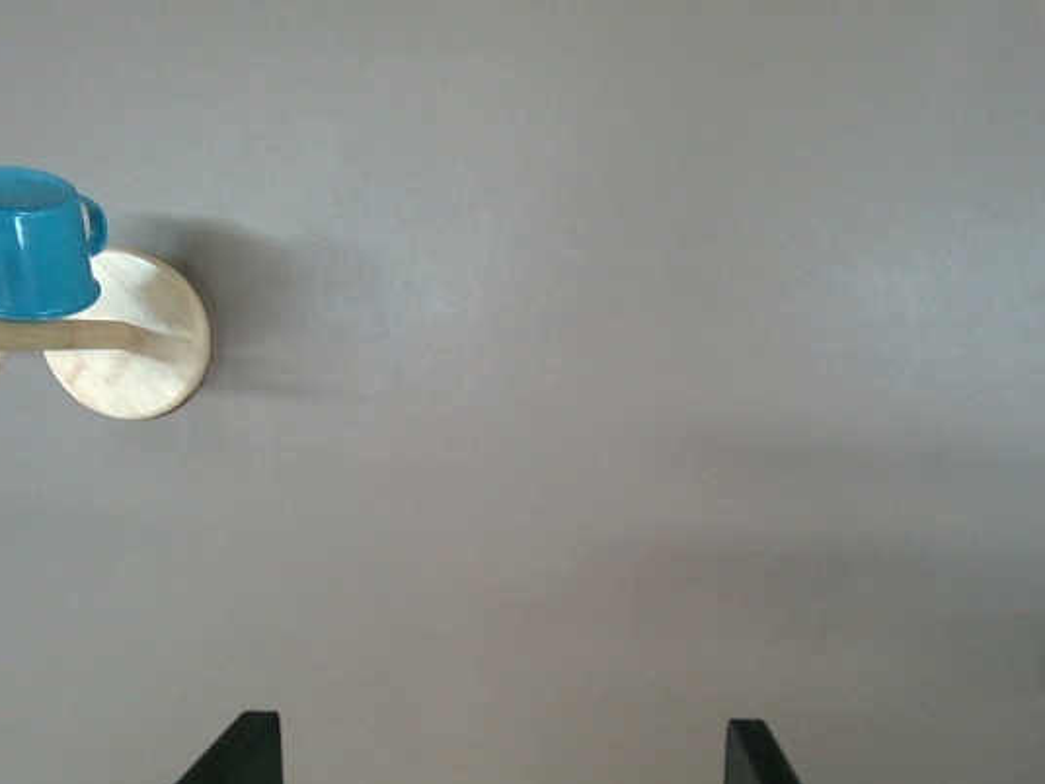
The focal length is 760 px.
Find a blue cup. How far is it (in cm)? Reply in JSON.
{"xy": [28, 244], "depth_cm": 44.0}
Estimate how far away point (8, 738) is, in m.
0.659
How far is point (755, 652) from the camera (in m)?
0.630
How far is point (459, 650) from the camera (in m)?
0.636
